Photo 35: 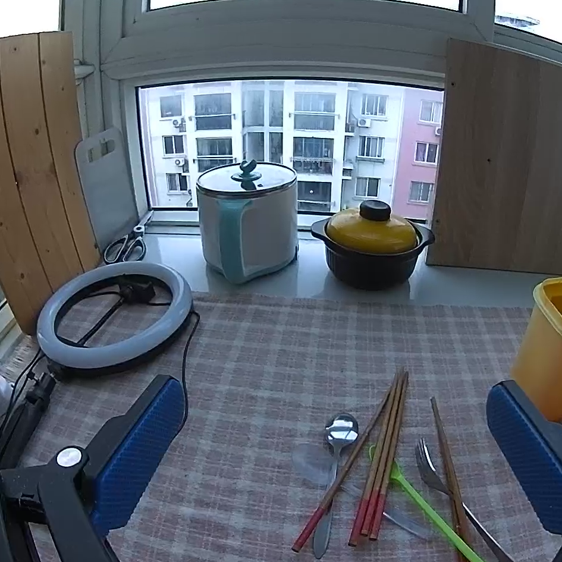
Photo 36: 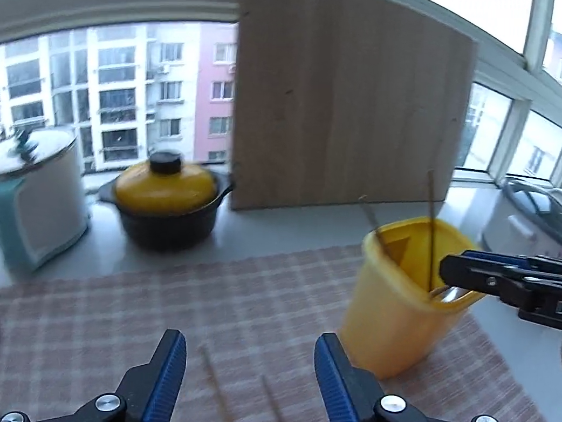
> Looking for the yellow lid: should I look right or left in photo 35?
right
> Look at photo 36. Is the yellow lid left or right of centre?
left
